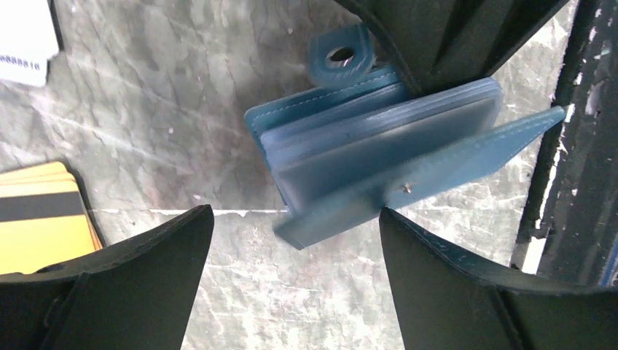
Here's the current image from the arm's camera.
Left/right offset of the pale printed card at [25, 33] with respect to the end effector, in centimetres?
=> 11.6 cm to the left
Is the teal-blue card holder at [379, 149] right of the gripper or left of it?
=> right
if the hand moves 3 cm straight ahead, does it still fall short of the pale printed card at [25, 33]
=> yes
